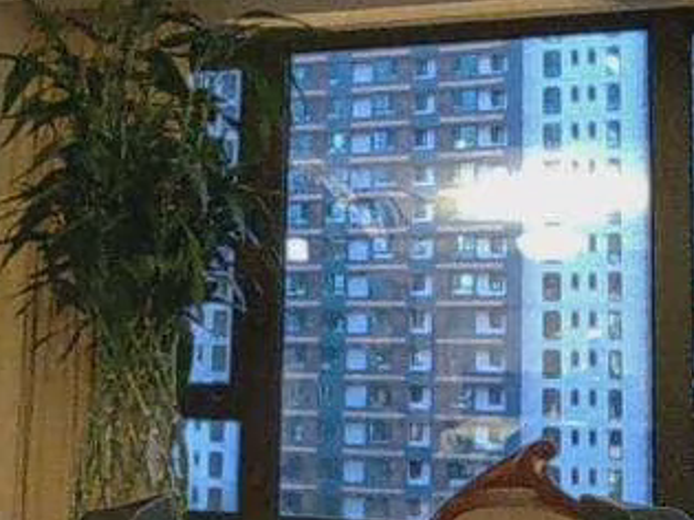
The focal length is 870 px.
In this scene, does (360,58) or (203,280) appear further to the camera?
(360,58)

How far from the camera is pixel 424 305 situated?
2588 millimetres

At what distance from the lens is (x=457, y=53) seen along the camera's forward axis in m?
2.635

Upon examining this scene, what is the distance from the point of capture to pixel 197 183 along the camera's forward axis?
1914mm

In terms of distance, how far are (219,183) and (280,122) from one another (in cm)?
74.5

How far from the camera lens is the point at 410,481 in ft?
8.337

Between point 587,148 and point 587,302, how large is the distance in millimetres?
449

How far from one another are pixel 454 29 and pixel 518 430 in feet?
3.933

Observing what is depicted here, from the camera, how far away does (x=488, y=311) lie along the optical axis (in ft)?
8.399

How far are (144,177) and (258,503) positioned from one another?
1.147 m

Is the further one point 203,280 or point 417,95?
point 417,95

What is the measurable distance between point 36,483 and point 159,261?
0.873 m

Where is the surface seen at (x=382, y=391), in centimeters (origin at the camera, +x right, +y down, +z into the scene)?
(10.3, 39.1, 257.8)

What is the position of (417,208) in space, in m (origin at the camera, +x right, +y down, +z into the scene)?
(0.208, -0.153, 2.616)

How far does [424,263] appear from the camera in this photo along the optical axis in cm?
259.9

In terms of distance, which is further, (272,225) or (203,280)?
(272,225)

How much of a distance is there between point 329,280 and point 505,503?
3.133 ft

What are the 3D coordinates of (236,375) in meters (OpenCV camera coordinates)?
(-0.337, 0.353, 2.633)

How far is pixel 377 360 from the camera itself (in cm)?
258.9

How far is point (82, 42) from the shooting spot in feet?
7.426

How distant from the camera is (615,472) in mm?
2465
